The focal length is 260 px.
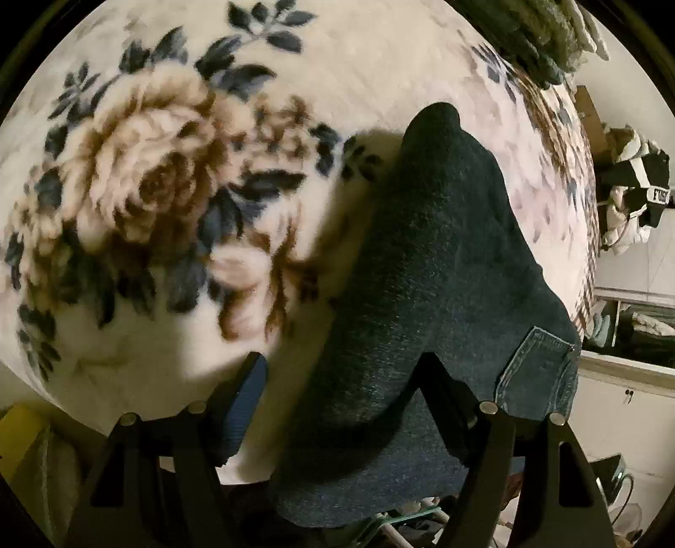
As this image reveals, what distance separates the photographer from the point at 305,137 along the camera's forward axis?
0.116 m

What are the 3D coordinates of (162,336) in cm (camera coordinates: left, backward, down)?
(8.4, -10.2, 2.4)

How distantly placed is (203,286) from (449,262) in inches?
4.26

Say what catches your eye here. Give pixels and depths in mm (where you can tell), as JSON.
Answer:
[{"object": "cream floral blanket", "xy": [148, 177], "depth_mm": 90}, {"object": "back pocket", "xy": [536, 362]}, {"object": "striped garment", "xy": [636, 181]}]

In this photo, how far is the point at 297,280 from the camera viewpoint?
0.129 metres

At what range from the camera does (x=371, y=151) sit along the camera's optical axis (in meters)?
0.129

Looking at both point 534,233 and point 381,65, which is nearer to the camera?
point 381,65

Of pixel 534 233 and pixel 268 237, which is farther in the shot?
pixel 534 233

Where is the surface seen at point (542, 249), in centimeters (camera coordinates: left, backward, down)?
(-20.3, -19.8, -3.6)

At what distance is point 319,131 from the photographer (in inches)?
4.62

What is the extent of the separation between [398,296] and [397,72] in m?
0.137

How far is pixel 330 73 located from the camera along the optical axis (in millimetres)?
106

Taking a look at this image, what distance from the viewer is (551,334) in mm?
178

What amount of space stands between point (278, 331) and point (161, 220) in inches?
3.15

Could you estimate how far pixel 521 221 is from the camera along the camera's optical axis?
178mm

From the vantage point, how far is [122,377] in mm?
92

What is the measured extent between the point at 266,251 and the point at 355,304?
0.172 ft
